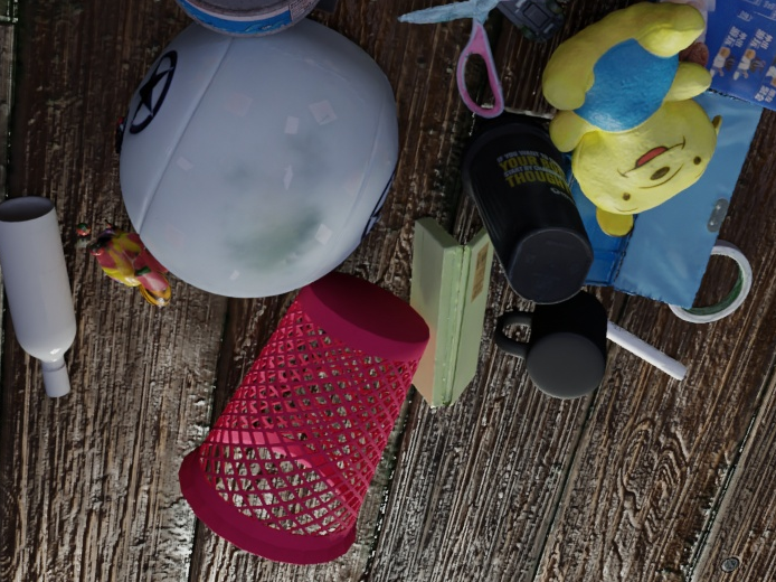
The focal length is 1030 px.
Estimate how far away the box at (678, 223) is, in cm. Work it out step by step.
Edge pixels: (713, 92), (641, 297)
Real size across the line of sight: about 21.3 cm
Size in the image = sqrt((713 - 641)^2 + (297 - 92)^2) = 217 px
Distance = focal length * real size / size in the image = 1030 * 21.3 / 217 = 101.1 cm
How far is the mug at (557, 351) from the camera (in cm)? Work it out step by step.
Edge pixels: (493, 339), (608, 339)
Real size across the line of sight: about 11.6 cm
Size in the image = 608 - 493 = 115 px
Distance = focal length * real size / size in the image = 1030 * 11.6 / 115 = 103.9 cm
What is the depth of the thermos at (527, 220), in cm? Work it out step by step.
Edge pixels: (498, 116), (558, 303)
Real size across the line of sight: about 16.9 cm
Size in the image = sqrt((558 - 498)^2 + (303 - 116)^2) = 196 px
Distance = focal length * real size / size in the image = 1030 * 16.9 / 196 = 88.8 cm
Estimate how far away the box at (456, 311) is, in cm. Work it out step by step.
Edge pixels: (451, 236), (434, 407)
Real size across the line of sight: about 17.0 cm
Size in the image = sqrt((451 - 434)^2 + (407 - 236)^2) = 172 px
Distance = focal length * real size / size in the image = 1030 * 17.0 / 172 = 101.8 cm
